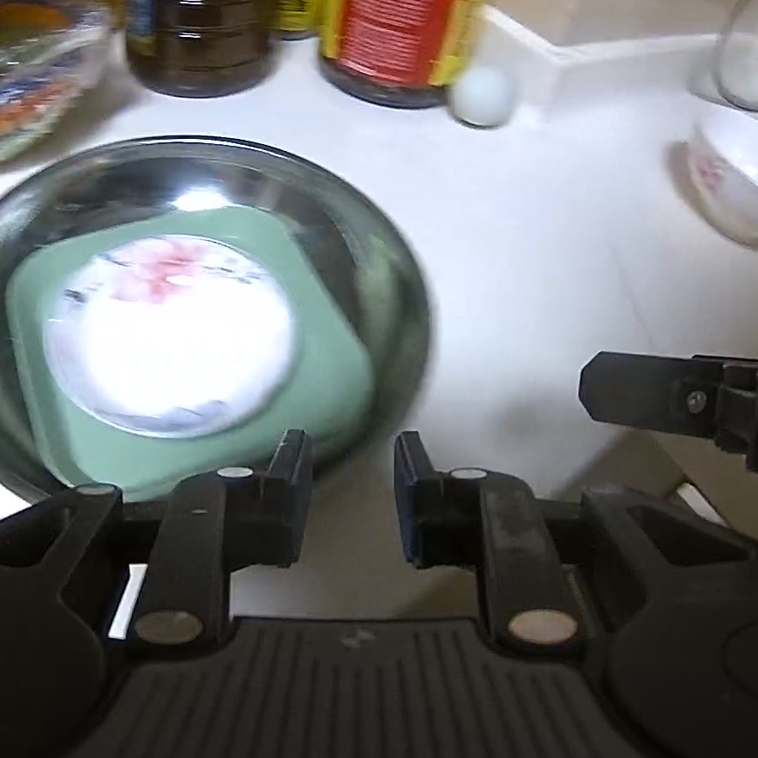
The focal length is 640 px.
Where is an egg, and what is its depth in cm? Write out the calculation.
Location: (484, 96)
Opposite edges: (482, 64), (482, 129)
Size in the image = 129 - 64 = 65 px
True size: about 4.6 cm
Distance from the camera = focal length * true size / size in the image = 640 * 4.6 / 65 = 45.3 cm
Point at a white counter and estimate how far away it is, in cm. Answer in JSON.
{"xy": [544, 279], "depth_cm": 34.6}
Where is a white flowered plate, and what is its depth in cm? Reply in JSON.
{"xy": [176, 347], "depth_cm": 26.1}
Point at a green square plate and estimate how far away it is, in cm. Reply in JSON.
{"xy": [318, 367], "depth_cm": 27.2}
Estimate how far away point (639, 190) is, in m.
0.43
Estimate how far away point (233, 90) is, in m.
0.42
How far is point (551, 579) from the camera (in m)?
0.07
